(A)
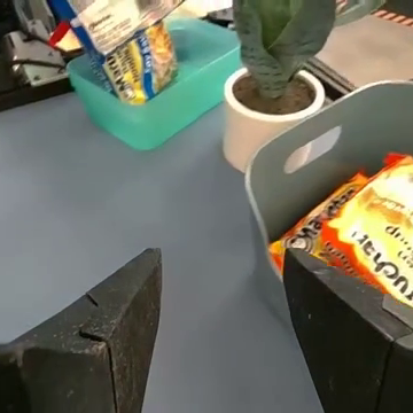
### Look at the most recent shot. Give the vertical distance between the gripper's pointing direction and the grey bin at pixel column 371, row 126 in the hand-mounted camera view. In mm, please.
12 millimetres up

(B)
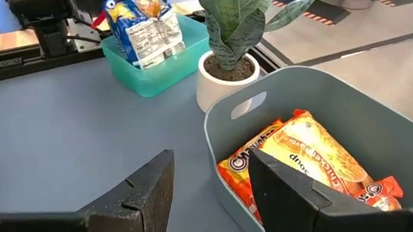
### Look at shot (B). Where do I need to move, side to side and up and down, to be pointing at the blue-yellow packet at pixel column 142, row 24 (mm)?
95 millimetres to the left, then 64 millimetres up

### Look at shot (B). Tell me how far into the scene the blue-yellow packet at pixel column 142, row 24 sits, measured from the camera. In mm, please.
404 millimetres

